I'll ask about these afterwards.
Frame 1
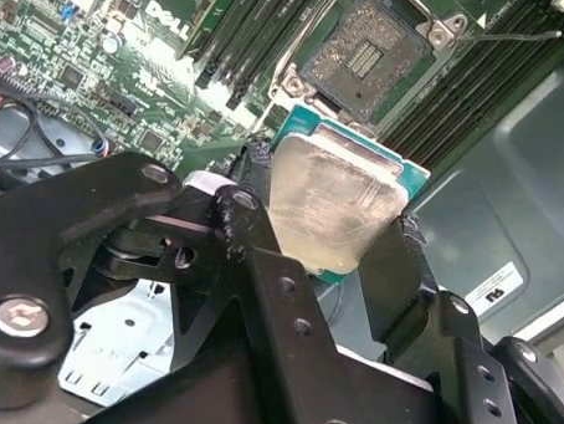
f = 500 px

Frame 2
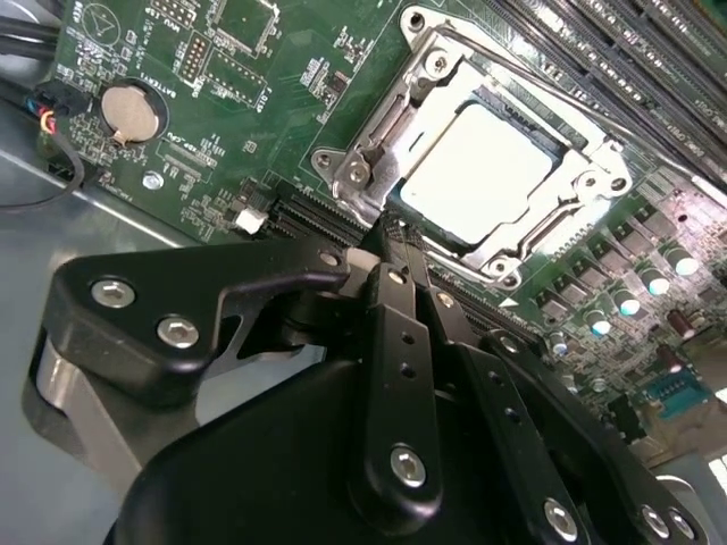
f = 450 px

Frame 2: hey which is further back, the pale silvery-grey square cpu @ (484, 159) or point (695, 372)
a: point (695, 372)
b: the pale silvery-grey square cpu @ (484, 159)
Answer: a: point (695, 372)
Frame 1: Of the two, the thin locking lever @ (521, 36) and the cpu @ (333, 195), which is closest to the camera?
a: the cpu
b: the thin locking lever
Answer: a: the cpu
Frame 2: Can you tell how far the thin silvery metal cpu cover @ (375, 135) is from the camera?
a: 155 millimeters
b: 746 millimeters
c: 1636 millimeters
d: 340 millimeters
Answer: a: 155 millimeters
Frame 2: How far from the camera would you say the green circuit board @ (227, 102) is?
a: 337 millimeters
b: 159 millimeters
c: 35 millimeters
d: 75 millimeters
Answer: b: 159 millimeters
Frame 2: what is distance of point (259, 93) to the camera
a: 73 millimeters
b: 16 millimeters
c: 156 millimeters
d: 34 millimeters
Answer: c: 156 millimeters
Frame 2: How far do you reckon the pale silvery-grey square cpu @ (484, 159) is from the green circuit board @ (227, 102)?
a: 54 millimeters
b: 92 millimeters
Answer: b: 92 millimeters
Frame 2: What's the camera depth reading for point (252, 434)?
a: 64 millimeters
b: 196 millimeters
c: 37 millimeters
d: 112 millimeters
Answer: a: 64 millimeters
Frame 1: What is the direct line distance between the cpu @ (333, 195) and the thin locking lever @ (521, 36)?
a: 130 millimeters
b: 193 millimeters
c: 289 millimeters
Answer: b: 193 millimeters
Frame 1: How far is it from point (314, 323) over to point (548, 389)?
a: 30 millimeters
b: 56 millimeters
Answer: b: 56 millimeters
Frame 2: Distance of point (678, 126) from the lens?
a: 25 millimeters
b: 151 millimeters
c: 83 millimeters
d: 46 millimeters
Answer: b: 151 millimeters
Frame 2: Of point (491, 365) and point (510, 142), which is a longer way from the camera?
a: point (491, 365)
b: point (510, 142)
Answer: b: point (510, 142)
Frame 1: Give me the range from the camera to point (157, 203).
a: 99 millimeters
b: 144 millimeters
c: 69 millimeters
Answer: a: 99 millimeters
